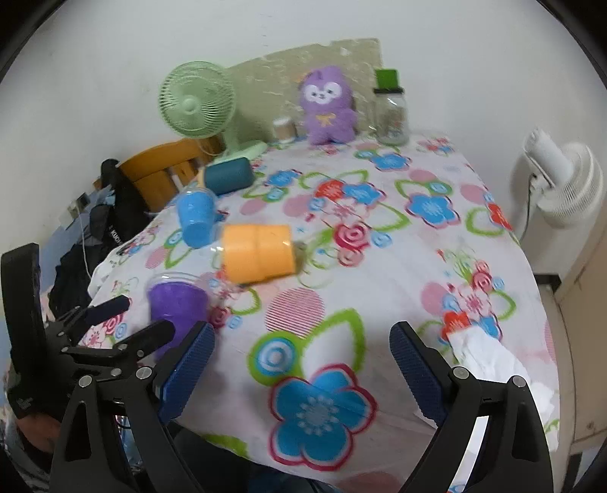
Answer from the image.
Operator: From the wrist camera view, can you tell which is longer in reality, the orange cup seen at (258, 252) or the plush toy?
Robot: The plush toy.
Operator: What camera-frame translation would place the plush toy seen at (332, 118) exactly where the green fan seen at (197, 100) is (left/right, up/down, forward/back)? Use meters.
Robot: Left 0.32 m, up 0.03 m, back 0.08 m.
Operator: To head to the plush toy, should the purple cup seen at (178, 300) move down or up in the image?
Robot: Up.
